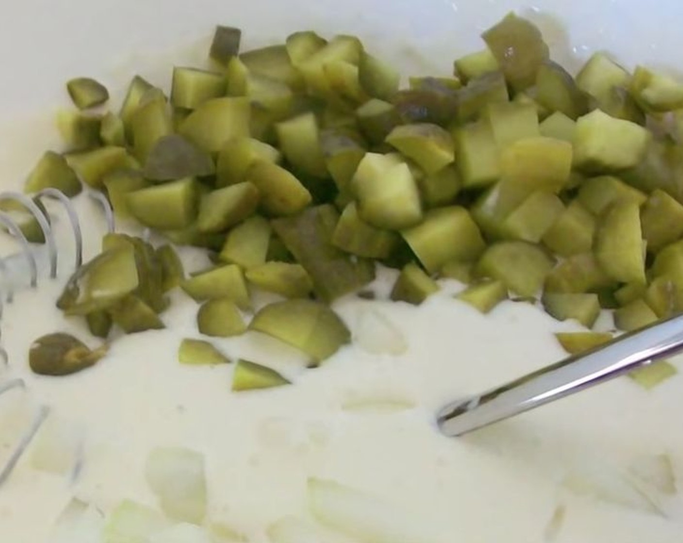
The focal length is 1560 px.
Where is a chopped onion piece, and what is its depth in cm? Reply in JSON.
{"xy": [178, 482], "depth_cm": 22.5}
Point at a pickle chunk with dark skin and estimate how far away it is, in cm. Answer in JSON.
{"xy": [62, 355], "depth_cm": 23.8}
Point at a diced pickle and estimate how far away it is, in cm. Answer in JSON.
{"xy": [322, 252], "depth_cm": 25.2}
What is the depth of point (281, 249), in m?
0.26
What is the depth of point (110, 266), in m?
0.24
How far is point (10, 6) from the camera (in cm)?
27.3
